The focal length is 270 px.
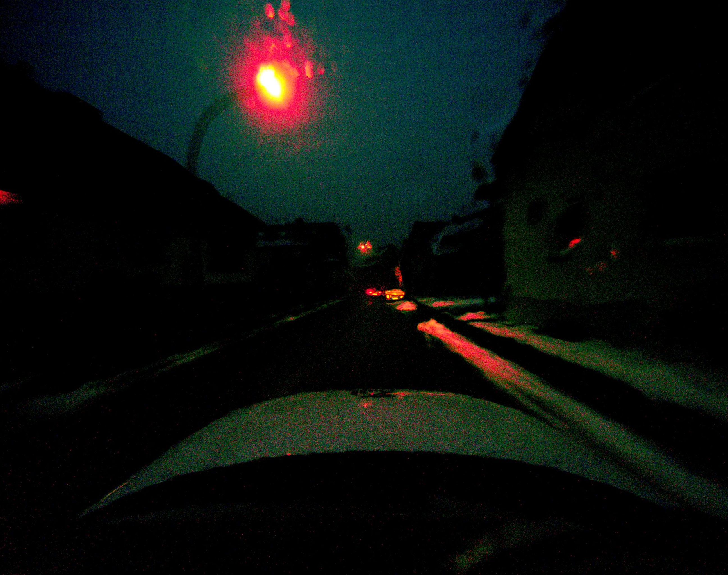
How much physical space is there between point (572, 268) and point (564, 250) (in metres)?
0.58

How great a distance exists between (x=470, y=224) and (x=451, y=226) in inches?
149

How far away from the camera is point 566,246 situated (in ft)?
23.2

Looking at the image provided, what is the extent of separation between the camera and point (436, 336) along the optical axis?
7934 millimetres

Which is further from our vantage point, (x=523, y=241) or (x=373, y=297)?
(x=373, y=297)

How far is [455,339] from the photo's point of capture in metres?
6.81

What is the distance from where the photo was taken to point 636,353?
479 centimetres

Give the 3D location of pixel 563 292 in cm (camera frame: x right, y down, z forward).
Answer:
(501, 17, 703)

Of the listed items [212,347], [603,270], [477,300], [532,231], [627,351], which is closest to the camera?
[627,351]

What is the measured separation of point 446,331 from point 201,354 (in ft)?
21.1

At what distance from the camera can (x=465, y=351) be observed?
5.85m

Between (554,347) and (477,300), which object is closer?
(554,347)

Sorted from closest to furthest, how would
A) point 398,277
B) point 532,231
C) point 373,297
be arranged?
point 532,231 → point 373,297 → point 398,277

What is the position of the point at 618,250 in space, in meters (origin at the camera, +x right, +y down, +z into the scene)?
(5.18, -0.73, 5.67)

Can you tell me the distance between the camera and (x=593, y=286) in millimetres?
6234

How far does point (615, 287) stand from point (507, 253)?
3.46 metres

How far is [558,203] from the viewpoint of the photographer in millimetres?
7069

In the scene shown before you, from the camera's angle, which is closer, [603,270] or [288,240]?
[603,270]

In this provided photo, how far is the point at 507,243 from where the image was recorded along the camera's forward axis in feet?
29.5

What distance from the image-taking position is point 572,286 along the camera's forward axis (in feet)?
22.2

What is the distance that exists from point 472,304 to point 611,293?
1112cm

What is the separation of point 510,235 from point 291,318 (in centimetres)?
939

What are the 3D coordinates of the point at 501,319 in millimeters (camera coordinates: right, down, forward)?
(4656, 1154, 9606)
